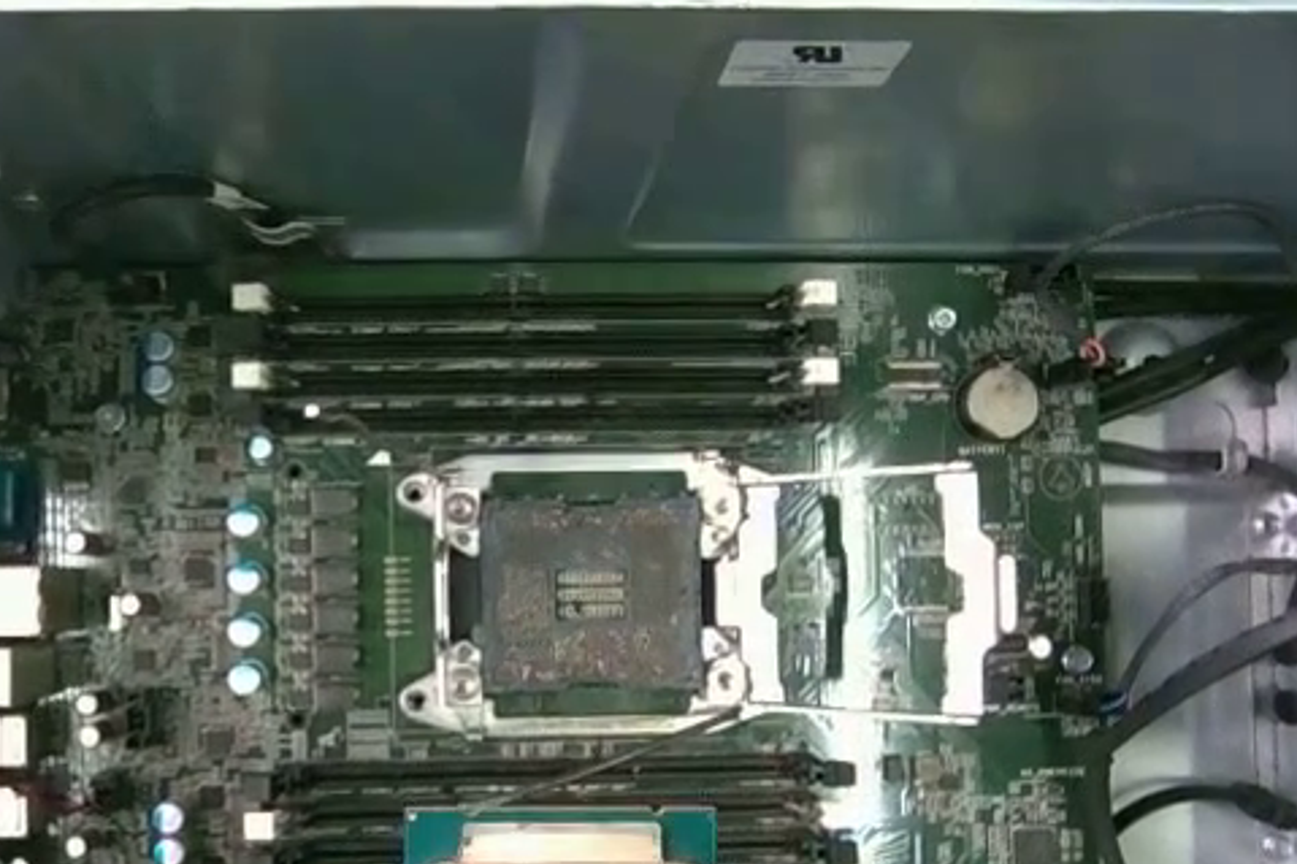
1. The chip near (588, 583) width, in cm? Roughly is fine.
6 cm
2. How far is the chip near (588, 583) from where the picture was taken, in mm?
289 mm
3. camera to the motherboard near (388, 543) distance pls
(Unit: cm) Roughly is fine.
29 cm
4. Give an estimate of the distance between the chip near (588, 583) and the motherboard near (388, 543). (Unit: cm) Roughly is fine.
5 cm
